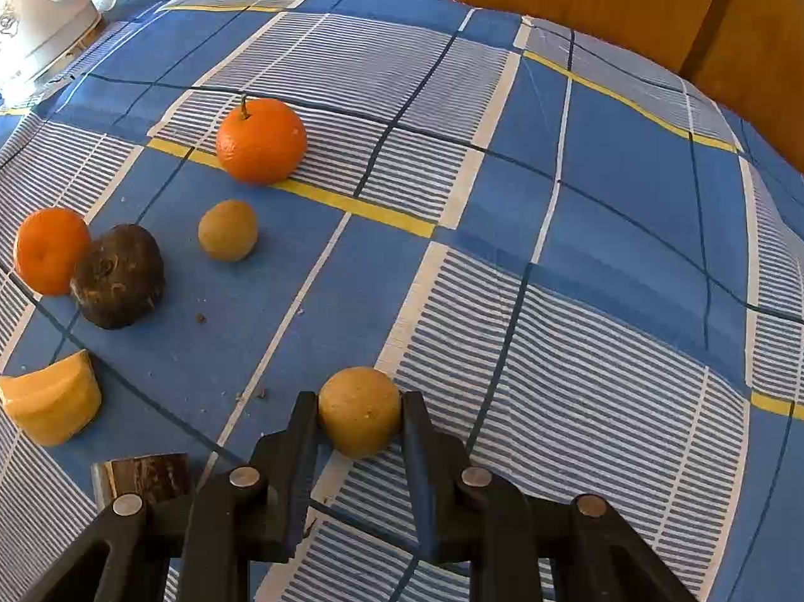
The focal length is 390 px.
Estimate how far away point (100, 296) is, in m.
0.125
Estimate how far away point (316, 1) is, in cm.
23.7
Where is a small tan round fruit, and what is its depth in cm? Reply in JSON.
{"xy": [358, 401], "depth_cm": 10.8}
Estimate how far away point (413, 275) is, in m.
0.144
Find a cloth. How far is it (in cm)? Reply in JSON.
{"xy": [516, 219], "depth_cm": 14.9}
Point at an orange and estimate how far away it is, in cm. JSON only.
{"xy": [52, 238], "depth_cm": 13.0}
